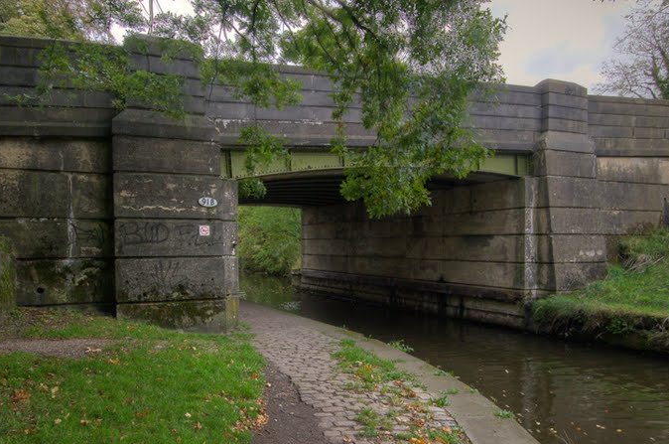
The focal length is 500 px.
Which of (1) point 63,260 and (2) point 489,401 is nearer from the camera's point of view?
(2) point 489,401

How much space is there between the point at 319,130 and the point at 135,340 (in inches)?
225

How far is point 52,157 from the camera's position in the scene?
8106mm

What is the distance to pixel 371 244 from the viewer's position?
62.3 feet

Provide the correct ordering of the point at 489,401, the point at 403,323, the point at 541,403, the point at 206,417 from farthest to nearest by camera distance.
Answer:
the point at 403,323, the point at 541,403, the point at 489,401, the point at 206,417

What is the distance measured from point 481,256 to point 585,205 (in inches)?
108

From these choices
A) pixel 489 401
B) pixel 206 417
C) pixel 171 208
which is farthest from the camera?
pixel 171 208

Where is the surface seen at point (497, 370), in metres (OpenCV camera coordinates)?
(2.89, 2.66, 8.79)

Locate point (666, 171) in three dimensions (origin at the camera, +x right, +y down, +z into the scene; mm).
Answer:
(8884, -1313, 13899)

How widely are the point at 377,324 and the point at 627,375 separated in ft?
23.4

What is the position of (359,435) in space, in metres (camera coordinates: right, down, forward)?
(0.23, 1.96, 4.43)

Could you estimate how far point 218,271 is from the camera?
8709mm

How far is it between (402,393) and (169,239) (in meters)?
4.82

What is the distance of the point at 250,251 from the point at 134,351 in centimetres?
2817

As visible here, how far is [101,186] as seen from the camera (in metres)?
8.36

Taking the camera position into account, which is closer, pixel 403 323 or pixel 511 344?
pixel 511 344

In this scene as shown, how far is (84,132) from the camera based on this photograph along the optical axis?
8.24 metres

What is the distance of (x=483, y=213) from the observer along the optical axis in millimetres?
13580

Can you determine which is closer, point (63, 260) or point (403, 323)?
point (63, 260)

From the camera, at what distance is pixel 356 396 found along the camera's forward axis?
555cm

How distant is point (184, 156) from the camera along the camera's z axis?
859cm

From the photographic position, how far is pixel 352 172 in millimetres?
6067

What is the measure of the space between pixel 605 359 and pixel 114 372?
343 inches
